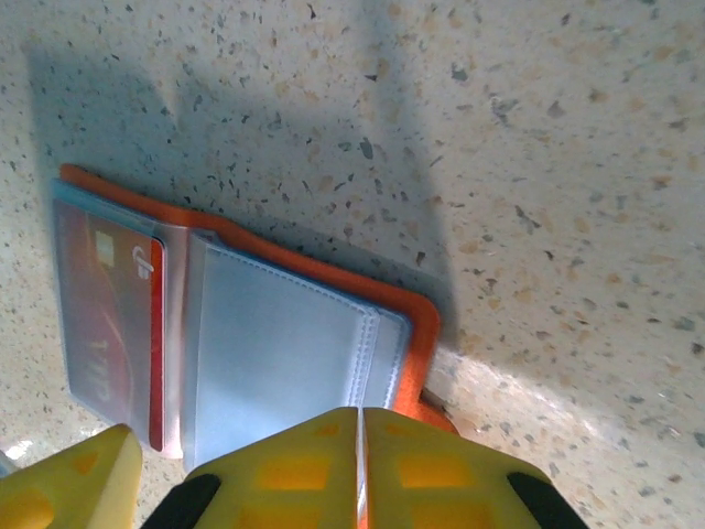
Q1. Answer this for the image: the spot at <36, 358> closer to the camera than the spot at <462, 482>?
A1. no

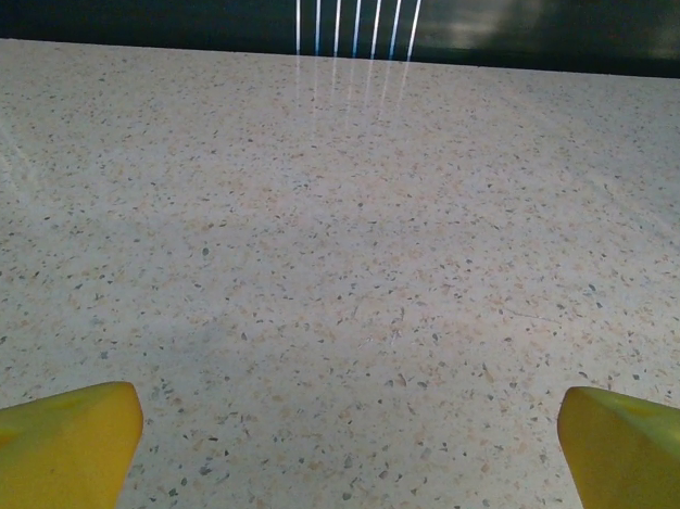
Q2. Answer this for the image: the spot at <528, 445> closer to the camera than the spot at <608, 430>?
A2. no

